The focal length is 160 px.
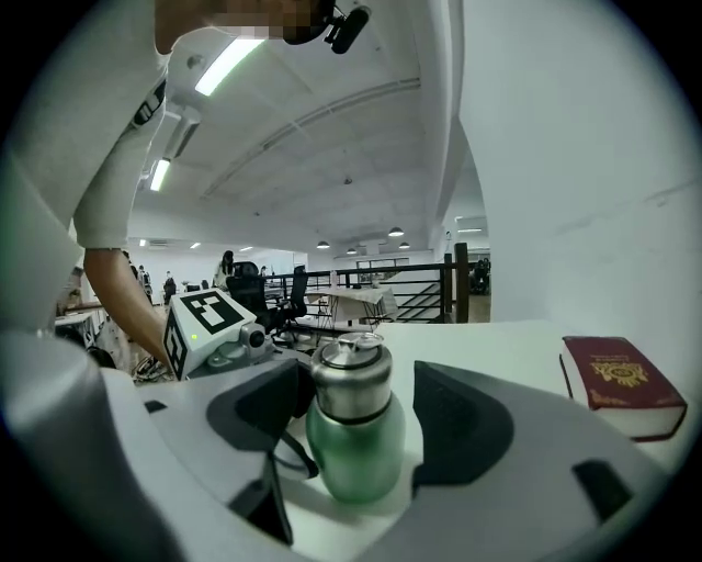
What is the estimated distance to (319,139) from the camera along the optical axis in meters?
2.69

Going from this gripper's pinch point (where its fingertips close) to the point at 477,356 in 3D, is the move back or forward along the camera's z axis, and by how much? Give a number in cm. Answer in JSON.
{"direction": "forward", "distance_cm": 18.1}

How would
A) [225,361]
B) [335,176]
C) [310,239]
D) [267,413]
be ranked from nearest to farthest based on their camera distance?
[267,413]
[225,361]
[335,176]
[310,239]

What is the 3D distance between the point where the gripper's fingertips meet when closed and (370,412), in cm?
3.8

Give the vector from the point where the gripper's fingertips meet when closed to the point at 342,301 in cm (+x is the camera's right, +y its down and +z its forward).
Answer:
(-15.6, 24.1, 215.3)

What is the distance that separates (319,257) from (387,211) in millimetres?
2971

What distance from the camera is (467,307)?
194.2cm

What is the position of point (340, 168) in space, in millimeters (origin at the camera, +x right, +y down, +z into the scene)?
(-351, -2795, 3685)

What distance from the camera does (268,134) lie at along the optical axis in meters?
2.13

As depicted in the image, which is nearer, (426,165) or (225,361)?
(225,361)

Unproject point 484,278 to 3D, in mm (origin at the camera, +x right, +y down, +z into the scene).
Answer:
(4120, -56, 4483)

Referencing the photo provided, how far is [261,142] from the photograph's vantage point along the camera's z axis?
89.36 inches

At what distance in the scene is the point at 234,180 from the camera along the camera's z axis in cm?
337.2

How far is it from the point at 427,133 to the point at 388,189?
254.4 cm

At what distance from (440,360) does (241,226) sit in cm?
603.4

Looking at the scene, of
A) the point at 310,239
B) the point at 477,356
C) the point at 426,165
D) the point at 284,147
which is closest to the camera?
the point at 477,356

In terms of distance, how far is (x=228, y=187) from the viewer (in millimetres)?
3557

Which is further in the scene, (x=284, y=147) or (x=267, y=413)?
(x=284, y=147)

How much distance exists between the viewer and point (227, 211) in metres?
4.21

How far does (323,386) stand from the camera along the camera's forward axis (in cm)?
8.5

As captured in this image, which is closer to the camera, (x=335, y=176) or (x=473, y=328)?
(x=473, y=328)

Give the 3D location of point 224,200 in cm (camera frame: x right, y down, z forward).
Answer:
(-406.3, -248.8, 408.6)

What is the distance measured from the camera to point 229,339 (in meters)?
0.13

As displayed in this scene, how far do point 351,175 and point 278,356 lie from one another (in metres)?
4.79

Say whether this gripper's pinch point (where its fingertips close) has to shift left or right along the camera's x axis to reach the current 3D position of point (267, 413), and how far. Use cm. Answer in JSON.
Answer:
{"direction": "left", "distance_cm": 3.1}

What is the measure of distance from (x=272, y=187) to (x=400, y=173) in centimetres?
360.5

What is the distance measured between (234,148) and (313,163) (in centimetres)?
175.7
